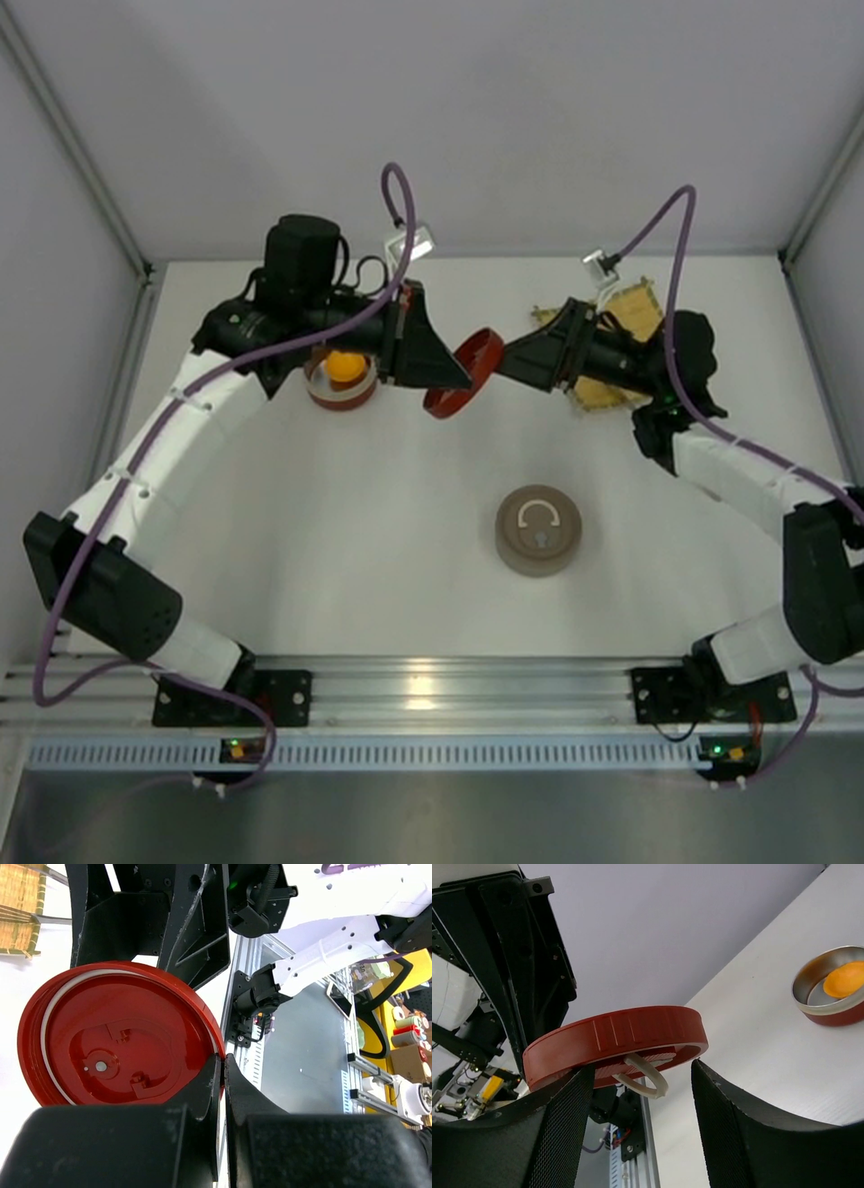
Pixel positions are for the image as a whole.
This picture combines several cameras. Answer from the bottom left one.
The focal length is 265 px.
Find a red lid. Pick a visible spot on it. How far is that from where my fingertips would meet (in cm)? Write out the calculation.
Where the fingertips would meet: at (221, 1060), depth ≈ 14.9 cm
Red lid: at (121, 1046), depth ≈ 15.5 cm
Forward = object depth − fingertip depth = 15.5 − 14.9 = 0.6 cm
Right of the fingertips ≈ -5.8 cm
Down from the fingertips ≈ -0.7 cm
Total distance = √(forward² + right² + down²) = √(0.6² + (-5.8)² + (-0.7)²) = 5.9 cm
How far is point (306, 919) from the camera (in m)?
0.315
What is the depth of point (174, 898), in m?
0.147
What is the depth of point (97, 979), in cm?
13.9
